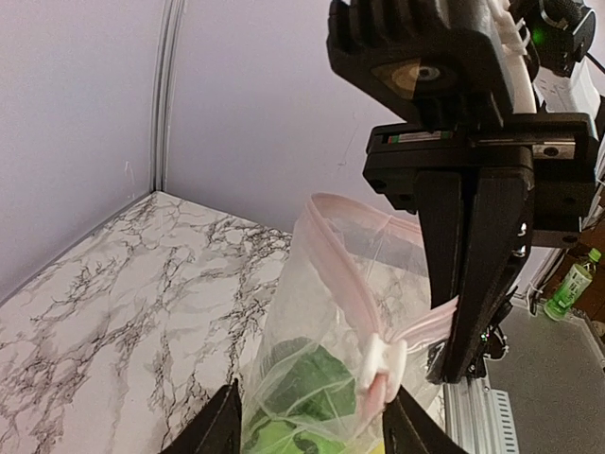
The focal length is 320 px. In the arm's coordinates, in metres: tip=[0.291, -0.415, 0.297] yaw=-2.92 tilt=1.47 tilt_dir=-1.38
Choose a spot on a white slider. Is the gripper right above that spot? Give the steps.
White slider: pixel (385, 358)
Going straight down, the gripper lands at: (311, 399)
Offset right in the image ≈ 0.017 m
Offset up in the image ≈ 0.003 m
Image right, in the arm's axes = (cos(yaw), sin(yaw)) = (cos(-2.92), sin(-2.92)) = (-0.976, -0.220)
Image up, in the arm's axes = (-sin(yaw), cos(yaw)) = (0.220, -0.976)
Move = offset right × image right + offset up × image up = 0.017 × (-0.976, -0.220) + 0.003 × (0.220, -0.976) = (-0.016, -0.007) m
Goal = tip + move = (0.291, -0.415) + (-0.016, -0.007) = (0.275, -0.422) m
Length of the move = √((-0.016)² + (-0.007)²) = 0.017 m
Lined up (within 0.02 m)? 0.017 < 0.02, so yes
